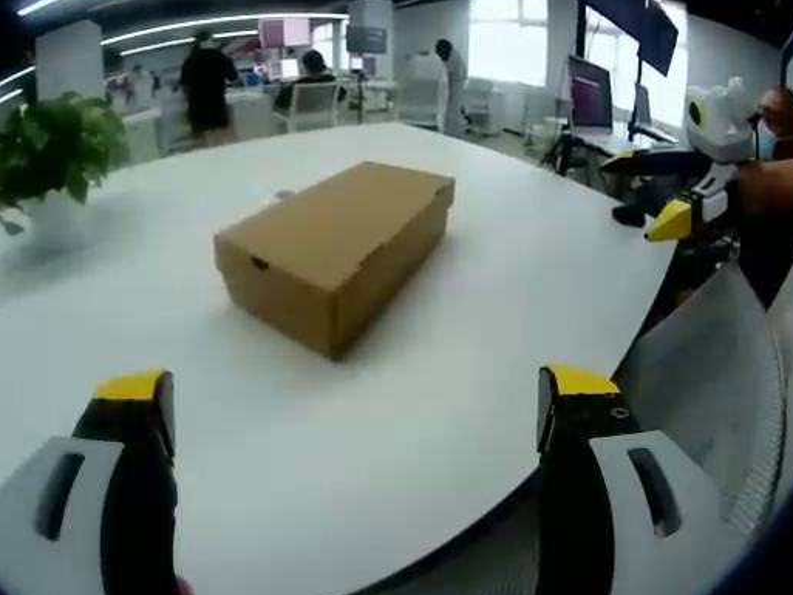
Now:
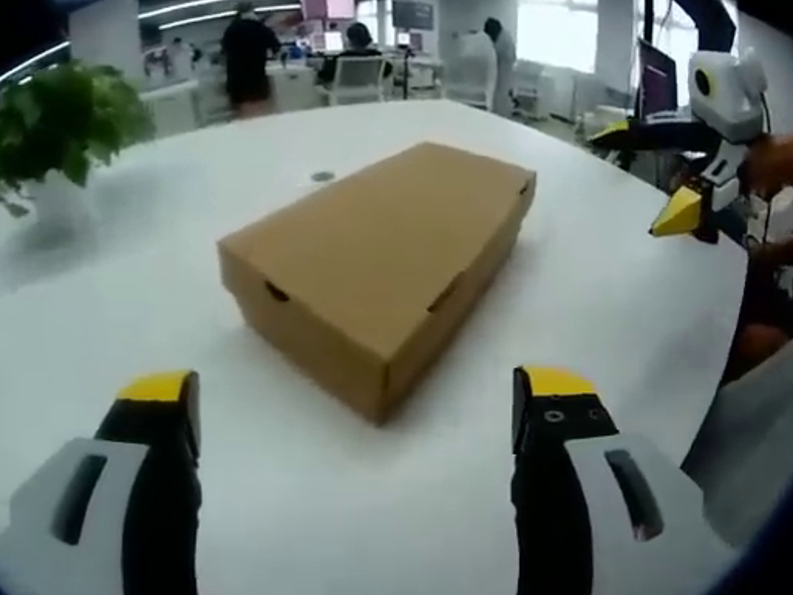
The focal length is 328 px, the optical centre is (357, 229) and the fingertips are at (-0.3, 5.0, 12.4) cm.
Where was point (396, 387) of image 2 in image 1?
[342, 324]
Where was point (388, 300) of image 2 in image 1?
[333, 260]
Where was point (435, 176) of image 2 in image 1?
[370, 187]
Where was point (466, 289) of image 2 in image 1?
[391, 259]
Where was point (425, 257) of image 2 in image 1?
[359, 236]
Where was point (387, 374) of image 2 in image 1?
[334, 308]
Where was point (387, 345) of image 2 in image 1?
[331, 281]
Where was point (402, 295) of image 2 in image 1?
[341, 258]
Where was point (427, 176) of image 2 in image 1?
[364, 187]
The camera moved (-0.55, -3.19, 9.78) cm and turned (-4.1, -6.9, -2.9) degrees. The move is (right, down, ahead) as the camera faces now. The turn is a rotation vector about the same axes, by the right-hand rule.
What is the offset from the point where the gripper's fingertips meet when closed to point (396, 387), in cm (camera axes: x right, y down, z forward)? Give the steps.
In image 1: (342, 324)
Lens distortion: too large to triangulate
Depth by eye ≈ 17.8 cm
Right of the camera ≈ 2.4 cm
Down from the camera ≈ 9.4 cm
From the fingertips = (right, down, depth) - fingertips = (2.4, 9.4, 17.8) - (-0.3, 5.0, 12.4) = (2.7, 4.4, 5.4) cm
Would closing now pinch that exact spot? no
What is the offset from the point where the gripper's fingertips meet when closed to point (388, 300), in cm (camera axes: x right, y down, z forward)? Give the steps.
In image 1: (333, 260)
Lens distortion: small
Corrected for the turn = (333, 260) rotated by (4.1, 6.9, 2.9) degrees = (372, 236)
Disparity in y = 236 - 300 = -64 px
Pixels from centre = 236 - 229 = 7 px
Depth = (focal length * move down - pixels from centre * move ahead) / disparity = (328 * (-3.19) - 7 * 9.78) / (-64) = (-1046.32 - 68.46) / (-64) = -1114.78 / (-64) = 17.4 cm
Right of the camera = (x - centre x) * depth / focal length = (388 - 357) * 17.4 / 328 = 1.6 cm
Down from the camera = (y - centre y) * depth / focal length = (300 - 229) * 17.4 / 328 = 3.8 cm
From the fingertips = (right, down, depth) - fingertips = (1.6, 3.8, 17.4) - (-0.3, 5.0, 12.4) = (1.9, -1.2, 5.0) cm
Would closing now pinch that exact spot? no
